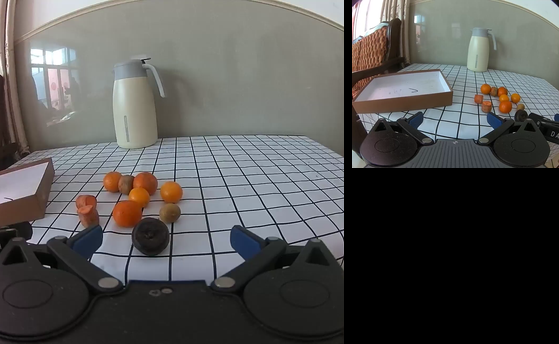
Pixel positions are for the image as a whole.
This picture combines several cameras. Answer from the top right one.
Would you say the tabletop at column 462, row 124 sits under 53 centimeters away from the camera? yep
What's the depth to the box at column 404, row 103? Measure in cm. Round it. I'd estimate 23 centimeters.
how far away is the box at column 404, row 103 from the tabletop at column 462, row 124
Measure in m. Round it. Around 0.16 meters, point to point.
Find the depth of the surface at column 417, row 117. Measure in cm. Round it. About 11 centimeters.
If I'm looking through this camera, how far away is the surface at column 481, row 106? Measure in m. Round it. Roughly 0.28 meters from the viewpoint.
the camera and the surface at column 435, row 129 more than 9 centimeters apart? yep
